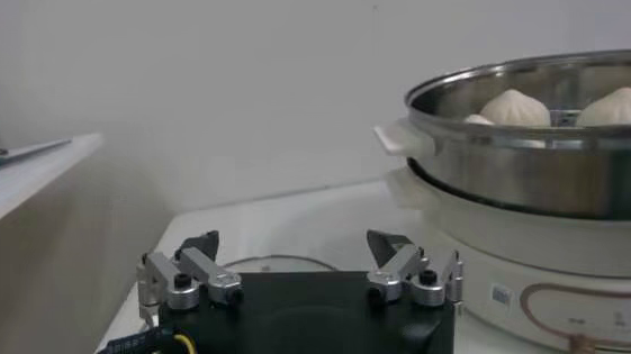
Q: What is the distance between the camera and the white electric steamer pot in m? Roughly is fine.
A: The white electric steamer pot is at a depth of 0.29m.
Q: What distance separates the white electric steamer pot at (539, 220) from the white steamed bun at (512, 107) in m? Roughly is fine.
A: distance from the white electric steamer pot at (539, 220) to the white steamed bun at (512, 107) is roughly 0.19m
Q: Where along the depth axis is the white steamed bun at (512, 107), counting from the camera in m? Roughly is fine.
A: The camera sees the white steamed bun at (512, 107) at a depth of 0.43m.
